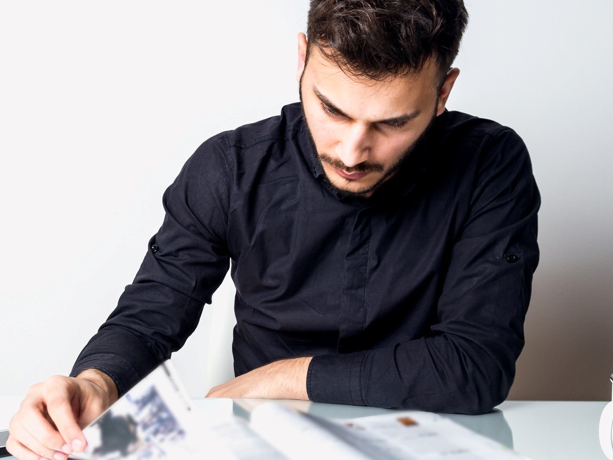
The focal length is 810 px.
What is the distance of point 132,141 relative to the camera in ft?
7.45

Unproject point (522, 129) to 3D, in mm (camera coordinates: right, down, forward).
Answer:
(587, -273, 2200)

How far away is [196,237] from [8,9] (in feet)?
3.89

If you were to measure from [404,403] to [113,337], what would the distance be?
453 mm

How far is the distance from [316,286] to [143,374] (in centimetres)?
36

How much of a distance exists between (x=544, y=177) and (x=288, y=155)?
1015 mm

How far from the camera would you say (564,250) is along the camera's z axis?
223 cm

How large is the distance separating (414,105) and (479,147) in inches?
11.5

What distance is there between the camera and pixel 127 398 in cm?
97

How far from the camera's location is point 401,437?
95 centimetres

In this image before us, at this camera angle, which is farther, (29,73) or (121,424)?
(29,73)

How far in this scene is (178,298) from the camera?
140 centimetres

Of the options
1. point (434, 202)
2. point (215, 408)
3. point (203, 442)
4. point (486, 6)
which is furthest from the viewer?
point (486, 6)

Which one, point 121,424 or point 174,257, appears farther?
point 174,257

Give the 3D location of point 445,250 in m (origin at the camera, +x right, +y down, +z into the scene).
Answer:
(0.24, 0.03, 1.40)

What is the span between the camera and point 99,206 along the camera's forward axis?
7.56ft

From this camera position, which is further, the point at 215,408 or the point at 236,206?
the point at 236,206

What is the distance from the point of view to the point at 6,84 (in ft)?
7.39

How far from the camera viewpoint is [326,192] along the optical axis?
4.67 feet

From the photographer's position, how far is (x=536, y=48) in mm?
2182

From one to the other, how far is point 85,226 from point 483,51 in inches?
47.7

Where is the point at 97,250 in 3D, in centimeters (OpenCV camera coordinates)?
(-60, 6, 232)

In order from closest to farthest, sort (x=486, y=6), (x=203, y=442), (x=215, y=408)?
(x=203, y=442), (x=215, y=408), (x=486, y=6)
